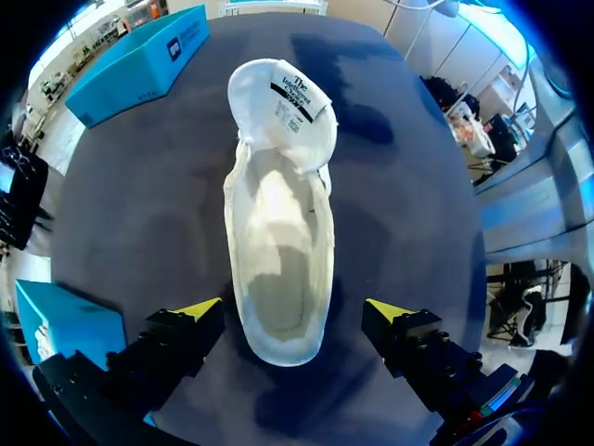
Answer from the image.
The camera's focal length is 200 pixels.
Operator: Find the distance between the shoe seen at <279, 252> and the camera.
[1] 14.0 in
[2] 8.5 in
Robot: 2
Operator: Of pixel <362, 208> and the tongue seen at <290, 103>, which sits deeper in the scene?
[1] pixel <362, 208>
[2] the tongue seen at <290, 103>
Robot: 1
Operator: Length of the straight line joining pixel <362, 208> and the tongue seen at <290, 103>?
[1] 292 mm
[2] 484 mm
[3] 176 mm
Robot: 3
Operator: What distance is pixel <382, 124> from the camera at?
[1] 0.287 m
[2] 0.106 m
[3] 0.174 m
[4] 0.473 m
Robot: 1
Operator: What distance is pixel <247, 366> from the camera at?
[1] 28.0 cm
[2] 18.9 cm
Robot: 2
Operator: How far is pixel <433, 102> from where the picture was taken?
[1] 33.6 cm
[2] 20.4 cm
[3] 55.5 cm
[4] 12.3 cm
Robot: 1
